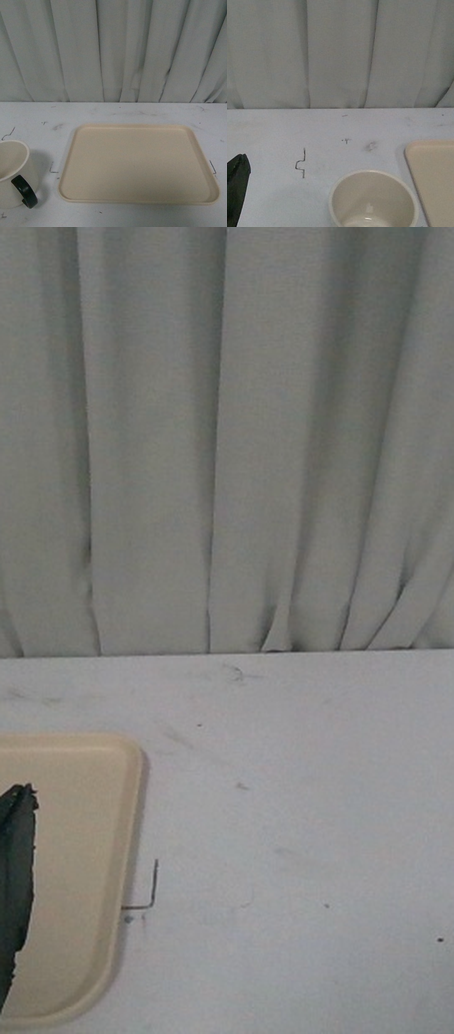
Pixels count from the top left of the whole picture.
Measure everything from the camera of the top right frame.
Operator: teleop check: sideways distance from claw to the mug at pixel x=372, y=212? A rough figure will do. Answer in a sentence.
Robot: The horizontal offset in the image from the tool tip to the mug at pixel x=372, y=212 is 0.05 m to the right.
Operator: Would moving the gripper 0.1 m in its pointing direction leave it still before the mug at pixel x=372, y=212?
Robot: yes
